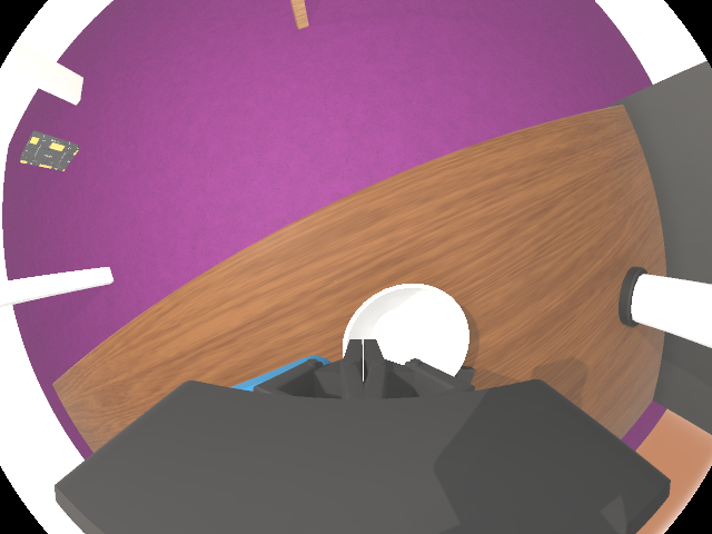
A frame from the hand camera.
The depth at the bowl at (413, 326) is 0.207 m.
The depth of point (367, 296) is 0.209 m.
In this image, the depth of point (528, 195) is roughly 0.204 m.
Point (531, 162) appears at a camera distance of 0.201 m.
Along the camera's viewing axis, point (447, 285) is 0.209 m out.
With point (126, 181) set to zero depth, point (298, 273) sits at -0.770 m.
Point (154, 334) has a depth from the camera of 0.208 m.
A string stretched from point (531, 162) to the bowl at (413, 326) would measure 0.204 m.
